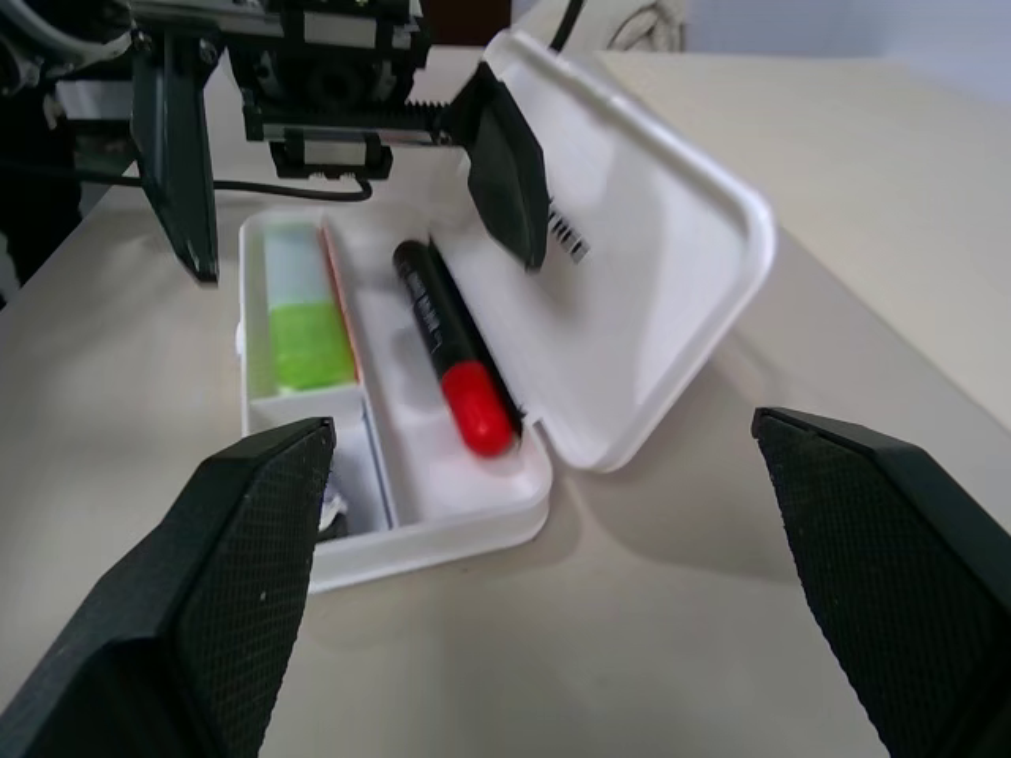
| the red marker width estimate | 0.8 inches |
| the red marker distance from the pencil case | 1.7 inches |
